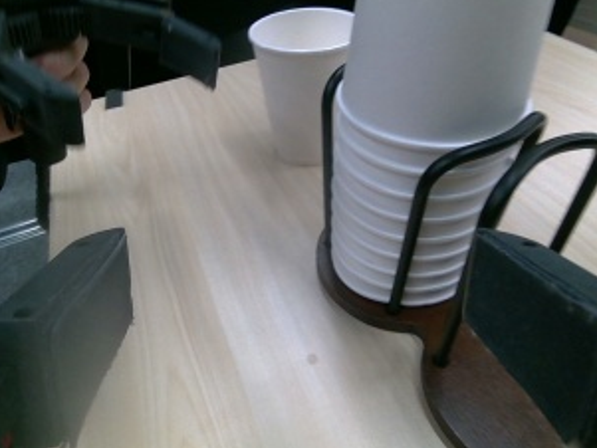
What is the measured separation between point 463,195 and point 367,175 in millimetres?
43

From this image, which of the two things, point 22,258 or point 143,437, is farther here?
point 22,258

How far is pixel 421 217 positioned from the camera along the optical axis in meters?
0.197

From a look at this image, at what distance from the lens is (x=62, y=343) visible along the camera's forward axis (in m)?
0.060

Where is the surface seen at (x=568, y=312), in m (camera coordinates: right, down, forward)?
(0.042, 0.014, 0.071)

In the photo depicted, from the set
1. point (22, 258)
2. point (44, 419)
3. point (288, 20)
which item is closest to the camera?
point (44, 419)

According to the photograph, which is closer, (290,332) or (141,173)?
(290,332)

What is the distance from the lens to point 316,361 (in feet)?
0.819

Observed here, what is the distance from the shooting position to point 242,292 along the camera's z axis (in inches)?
11.28

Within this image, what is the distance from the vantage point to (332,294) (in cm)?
27.4

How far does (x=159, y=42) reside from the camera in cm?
21.5

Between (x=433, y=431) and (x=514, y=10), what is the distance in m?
0.191

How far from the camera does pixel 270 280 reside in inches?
11.54

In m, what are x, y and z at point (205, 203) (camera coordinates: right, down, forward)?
(-0.078, -0.017, 0.352)

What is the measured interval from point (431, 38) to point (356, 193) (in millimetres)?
82

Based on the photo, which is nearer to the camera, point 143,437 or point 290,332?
point 143,437

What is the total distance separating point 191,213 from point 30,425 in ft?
0.956

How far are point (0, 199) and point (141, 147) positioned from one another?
1.194m

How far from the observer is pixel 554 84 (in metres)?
0.464

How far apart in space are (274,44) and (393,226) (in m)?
0.219

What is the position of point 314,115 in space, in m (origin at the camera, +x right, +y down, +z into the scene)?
(0.012, -0.086, 0.343)

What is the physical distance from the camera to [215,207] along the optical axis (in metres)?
0.347

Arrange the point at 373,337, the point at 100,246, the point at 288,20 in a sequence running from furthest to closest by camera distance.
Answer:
the point at 288,20 > the point at 373,337 > the point at 100,246
